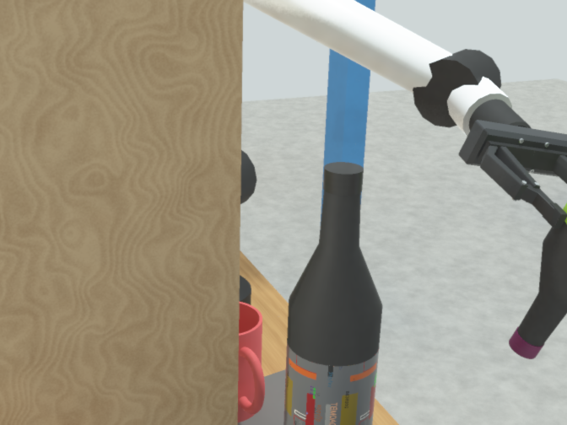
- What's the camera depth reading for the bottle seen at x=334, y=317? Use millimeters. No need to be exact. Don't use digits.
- six hundred ten millimetres
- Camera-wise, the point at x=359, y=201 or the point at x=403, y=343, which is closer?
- the point at x=359, y=201
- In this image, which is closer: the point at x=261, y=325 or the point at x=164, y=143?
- the point at x=164, y=143
